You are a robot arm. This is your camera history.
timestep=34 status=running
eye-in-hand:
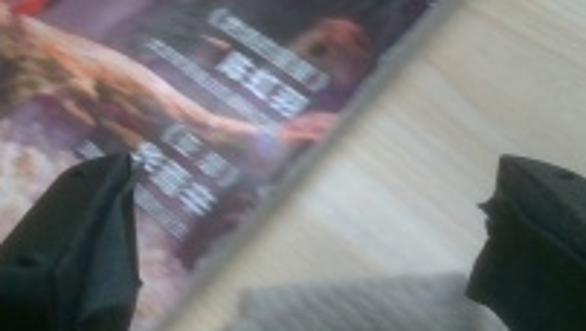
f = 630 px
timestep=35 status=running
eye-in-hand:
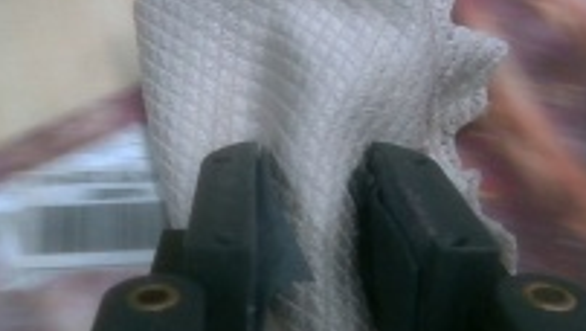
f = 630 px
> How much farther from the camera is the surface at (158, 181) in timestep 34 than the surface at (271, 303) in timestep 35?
70 mm
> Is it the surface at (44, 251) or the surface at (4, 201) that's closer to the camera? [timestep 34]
the surface at (44, 251)
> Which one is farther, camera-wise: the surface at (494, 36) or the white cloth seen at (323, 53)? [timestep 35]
the surface at (494, 36)
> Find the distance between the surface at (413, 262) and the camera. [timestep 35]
74 mm
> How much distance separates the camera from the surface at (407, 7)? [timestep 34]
170 mm
